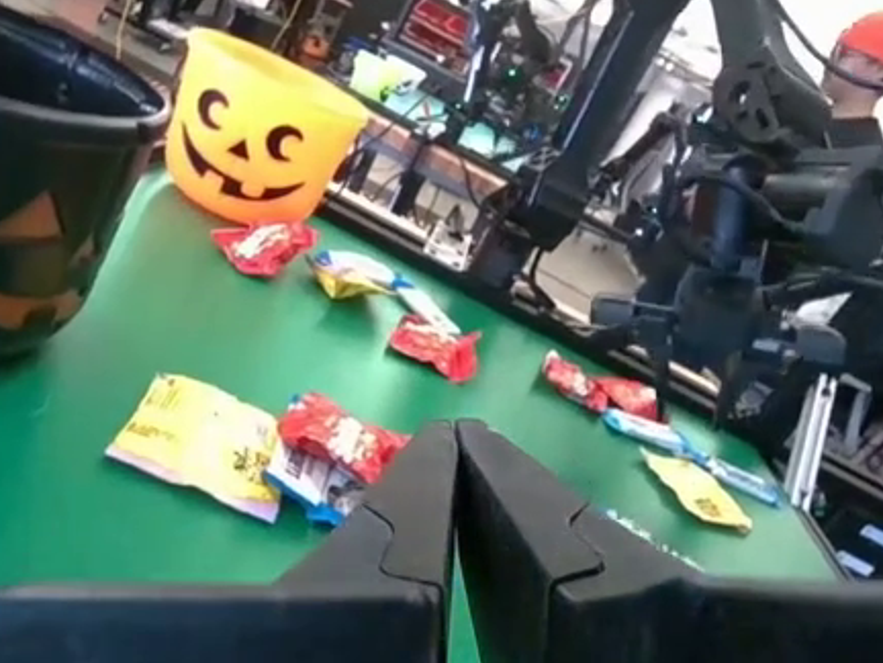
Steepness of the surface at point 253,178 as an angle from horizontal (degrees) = 83
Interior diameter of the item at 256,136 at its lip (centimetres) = 15.1
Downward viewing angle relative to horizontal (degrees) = 21
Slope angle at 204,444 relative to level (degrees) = 4
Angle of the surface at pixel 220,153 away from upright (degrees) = 7
